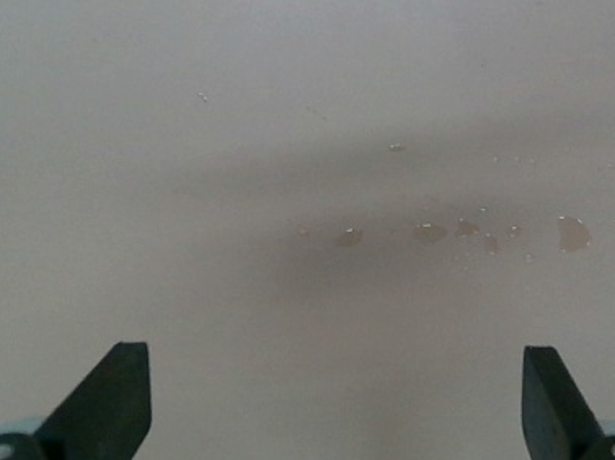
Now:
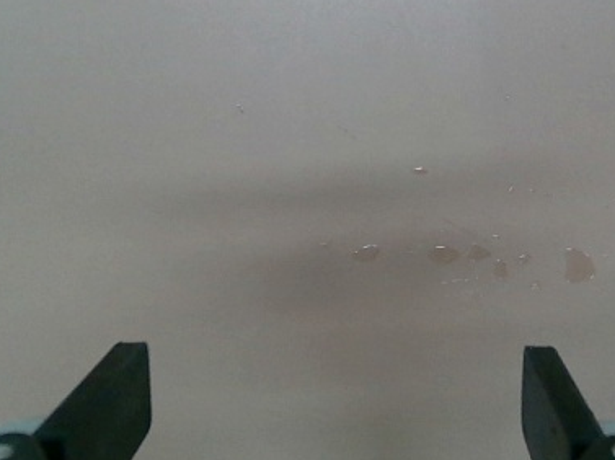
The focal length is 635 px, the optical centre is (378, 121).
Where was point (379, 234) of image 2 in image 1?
[360, 216]
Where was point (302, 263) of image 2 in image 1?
[283, 253]
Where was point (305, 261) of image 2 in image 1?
[286, 251]
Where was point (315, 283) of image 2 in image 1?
[298, 272]
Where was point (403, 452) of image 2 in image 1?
[405, 437]
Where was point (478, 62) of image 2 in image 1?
[450, 28]
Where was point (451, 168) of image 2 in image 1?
[429, 143]
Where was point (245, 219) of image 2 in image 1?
[219, 212]
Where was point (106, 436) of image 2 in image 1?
on the gripper
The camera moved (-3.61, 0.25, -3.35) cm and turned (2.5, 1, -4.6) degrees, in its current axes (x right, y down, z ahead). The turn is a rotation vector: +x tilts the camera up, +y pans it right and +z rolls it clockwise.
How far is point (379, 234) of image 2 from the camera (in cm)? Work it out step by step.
In image 1: (360, 216)
Lens distortion: small
Corrected for the turn = (360, 216) rotated by (-2.5, -1, 4.6) degrees = (340, 242)
Disparity in x = 340 - 379 = -39 px
Pixels from centre = 340 - 378 = -38 px
Depth = (focal length * move right - pixels from centre * move ahead) / disparity = (635 * (-3.61) - (-38) * (-3.35)) / (-39) = (-2292.35 - 127.3) / (-39) = -2419.65 / (-39) = 62.0 cm
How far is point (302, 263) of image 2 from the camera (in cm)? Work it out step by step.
In image 1: (283, 253)
Lens distortion: small
Corrected for the turn = (283, 253) rotated by (-2.5, -1, 4.6) degrees = (259, 274)
Disparity in x = 259 - 302 = -43 px
Pixels from centre = 259 - 378 = -119 px
Depth = (focal length * move right - pixels from centre * move ahead) / disparity = (635 * (-3.61) - (-119) * (-3.35)) / (-43) = (-2292.35 - 398.65) / (-43) = -2691 / (-43) = 62.6 cm
